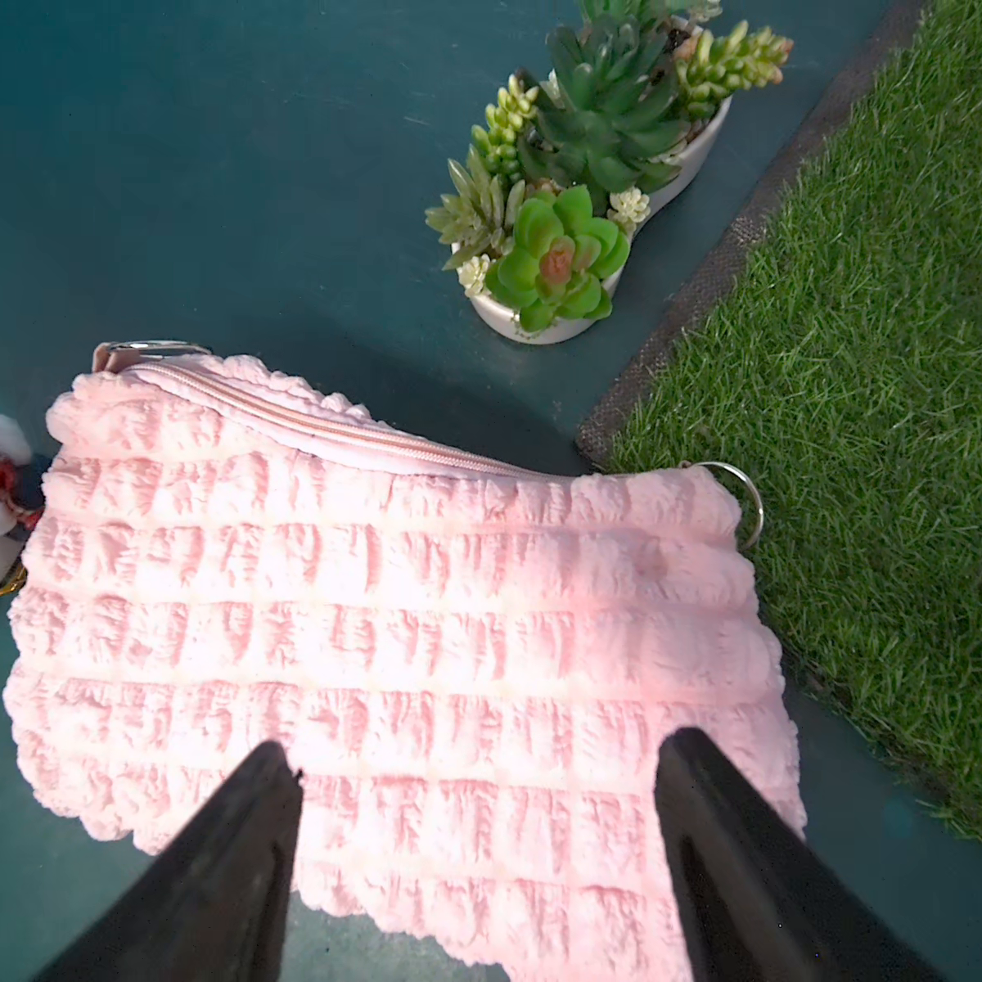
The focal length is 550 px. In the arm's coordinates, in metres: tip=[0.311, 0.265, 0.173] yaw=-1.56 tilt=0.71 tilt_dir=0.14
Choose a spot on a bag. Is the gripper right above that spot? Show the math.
Bag: at (306, 578)
Going straight down, the gripper lands at: (507, 702)
Offset right in the picture: about -0.074 m
Offset up in the picture: about 0.038 m
Picture right, in the arm's axes = (cos(yaw), sin(yaw)) = (cos(-1.56), sin(-1.56)) = (0.011, -1.000)
Picture up, in the arm's axes = (-sin(yaw), cos(yaw)) = (1.000, 0.011)
Move = offset right * picture right + offset up * picture up = -0.074 * (0.011, -1.000) + 0.038 * (1.000, 0.011) = (0.037, 0.074) m
Target = tip + move = (0.311, 0.265) + (0.037, 0.074) = (0.348, 0.339) m
Distance to move = sqrt(0.037^2 + 0.074^2) = 0.083 m
Lined up (within 0.02 m)? 0.083 >= 0.02, so no
